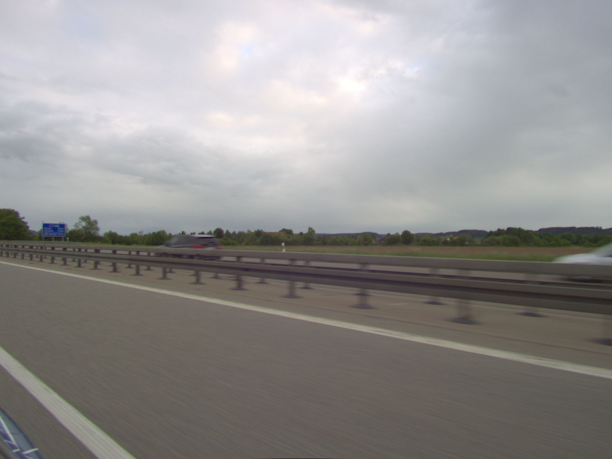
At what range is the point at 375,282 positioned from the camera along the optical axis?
7.23 metres

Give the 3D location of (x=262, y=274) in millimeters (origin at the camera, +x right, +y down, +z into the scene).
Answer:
(-1046, 1065, 9255)

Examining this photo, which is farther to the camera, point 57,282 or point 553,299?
point 57,282

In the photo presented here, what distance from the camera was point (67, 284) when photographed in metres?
11.4

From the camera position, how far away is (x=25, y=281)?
12.4 metres

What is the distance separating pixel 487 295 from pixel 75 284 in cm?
1100

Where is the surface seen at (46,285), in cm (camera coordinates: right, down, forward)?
(-762, 159, 1112)

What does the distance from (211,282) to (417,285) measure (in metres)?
7.56

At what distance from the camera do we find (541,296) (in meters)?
5.46

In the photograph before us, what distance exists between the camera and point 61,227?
77.4 metres

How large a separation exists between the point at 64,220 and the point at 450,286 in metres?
88.2

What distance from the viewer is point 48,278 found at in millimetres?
12973

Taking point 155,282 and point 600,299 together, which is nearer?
point 600,299

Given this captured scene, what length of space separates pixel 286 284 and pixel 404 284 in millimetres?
6317

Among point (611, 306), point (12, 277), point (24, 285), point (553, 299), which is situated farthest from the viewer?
point (12, 277)

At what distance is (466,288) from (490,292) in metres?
0.36

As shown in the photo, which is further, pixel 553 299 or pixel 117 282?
pixel 117 282

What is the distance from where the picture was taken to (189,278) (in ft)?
45.6

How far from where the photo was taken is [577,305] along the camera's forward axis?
5.14m

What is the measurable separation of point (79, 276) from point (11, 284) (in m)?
2.14

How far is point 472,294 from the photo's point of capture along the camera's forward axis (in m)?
6.04

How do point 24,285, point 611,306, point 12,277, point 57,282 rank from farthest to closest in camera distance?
point 12,277
point 57,282
point 24,285
point 611,306

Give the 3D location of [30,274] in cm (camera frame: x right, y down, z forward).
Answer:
(-1065, 168, 1462)
